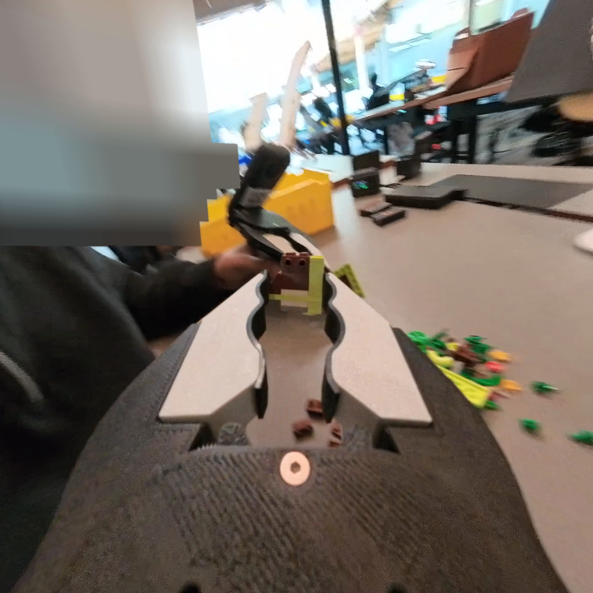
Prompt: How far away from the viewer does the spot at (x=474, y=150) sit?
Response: 2040 mm

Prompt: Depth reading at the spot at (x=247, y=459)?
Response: 51 mm

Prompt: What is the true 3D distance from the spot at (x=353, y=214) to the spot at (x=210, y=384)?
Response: 555 mm

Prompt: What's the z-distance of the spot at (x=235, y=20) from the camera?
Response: 4496 mm

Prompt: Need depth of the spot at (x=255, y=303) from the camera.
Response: 105 mm

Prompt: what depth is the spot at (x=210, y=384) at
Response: 71 mm

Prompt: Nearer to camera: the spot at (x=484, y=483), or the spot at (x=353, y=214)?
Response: The spot at (x=484, y=483)

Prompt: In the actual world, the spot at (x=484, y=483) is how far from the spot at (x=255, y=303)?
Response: 85 mm

